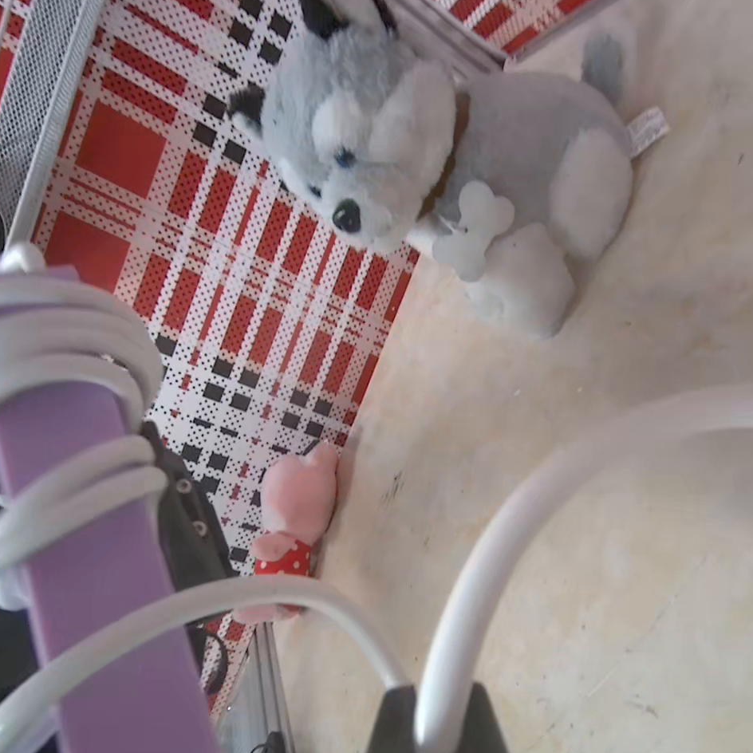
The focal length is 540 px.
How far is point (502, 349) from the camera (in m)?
0.435
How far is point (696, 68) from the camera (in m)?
0.340
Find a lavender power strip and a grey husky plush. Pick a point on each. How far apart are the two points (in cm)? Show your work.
Lavender power strip: at (135, 726), depth ≈ 12.6 cm
Grey husky plush: at (486, 171), depth ≈ 31.4 cm
Gap across the image ≈ 23.0 cm
Depth gap = 31.4 - 12.6 = 18.8 cm
Straight-line distance = sqrt(gap across the image^2 + depth gap^2) = sqrt(23.0^2 + 18.8^2) = 29.7 cm
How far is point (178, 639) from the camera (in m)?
0.136
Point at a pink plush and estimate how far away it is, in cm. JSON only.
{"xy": [300, 477], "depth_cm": 61.9}
